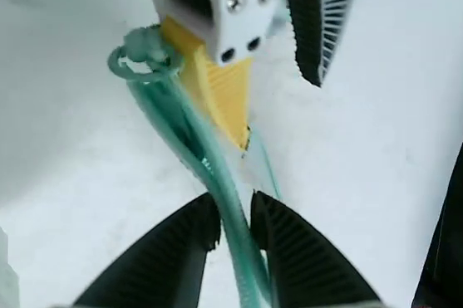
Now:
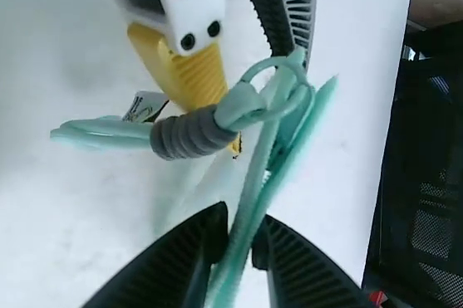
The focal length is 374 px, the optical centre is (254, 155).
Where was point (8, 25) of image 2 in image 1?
[81, 38]
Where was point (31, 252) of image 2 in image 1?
[79, 260]
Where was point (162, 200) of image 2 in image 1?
hidden
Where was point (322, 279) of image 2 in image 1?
on the gripper
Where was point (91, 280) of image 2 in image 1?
hidden
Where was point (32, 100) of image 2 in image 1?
[96, 112]
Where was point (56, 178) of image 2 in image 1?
[110, 189]
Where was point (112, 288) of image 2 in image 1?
on the gripper
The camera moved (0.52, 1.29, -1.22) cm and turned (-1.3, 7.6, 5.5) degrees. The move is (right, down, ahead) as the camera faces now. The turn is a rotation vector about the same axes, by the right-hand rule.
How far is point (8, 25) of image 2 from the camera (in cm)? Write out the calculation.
In image 1: (81, 38)
Lens distortion: small
With the camera's turn undone = (81, 38) rotated by (1.3, -7.6, -5.5) degrees = (3, 40)
Shift in y = 40 - 25 = 15 px
Pixels from centre = 40 - 155 = -115 px
Depth = (focal length × move down - pixels from centre × move ahead) / shift = (374 × 1.29 - (-115) × (-1.22)) / 15 = (482.46 - 140.3) / 15 = 342.16 / 15 = 22.8 cm
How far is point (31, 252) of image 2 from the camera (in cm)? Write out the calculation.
In image 1: (79, 260)
Lens distortion: small
With the camera's turn undone = (79, 260) rotated by (1.3, -7.6, -5.5) degrees = (27, 278)
Shift in y = 278 - 252 = 26 px
Pixels from centre = 278 - 155 = 123 px
Depth = (focal length × move down - pixels from centre × move ahead) / shift = (374 × 1.29 - 123 × (-1.22)) / 26 = (482.46 - (-150.06)) / 26 = 632.52 / 26 = 24.3 cm
